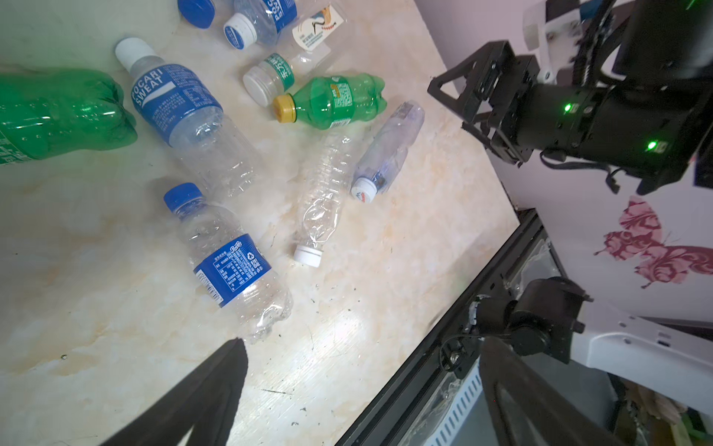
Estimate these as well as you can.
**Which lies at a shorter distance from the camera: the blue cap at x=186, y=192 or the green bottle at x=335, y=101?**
The blue cap.

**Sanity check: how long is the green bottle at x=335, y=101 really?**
About 15.4 cm.

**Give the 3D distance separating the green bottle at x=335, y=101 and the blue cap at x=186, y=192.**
About 19.1 cm.

